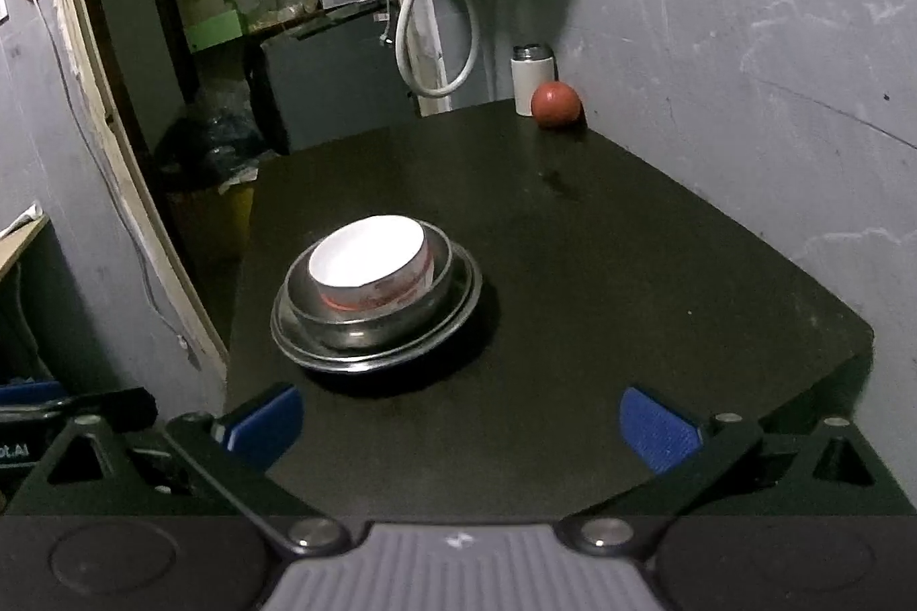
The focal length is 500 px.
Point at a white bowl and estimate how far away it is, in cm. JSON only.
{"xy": [371, 263], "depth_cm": 34.8}
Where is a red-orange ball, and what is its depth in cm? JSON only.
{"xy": [554, 105], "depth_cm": 68.2}
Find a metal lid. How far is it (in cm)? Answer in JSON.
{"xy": [528, 51], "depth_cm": 72.7}
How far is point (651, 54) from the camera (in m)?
0.508
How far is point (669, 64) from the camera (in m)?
0.484
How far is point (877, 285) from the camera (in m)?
0.294
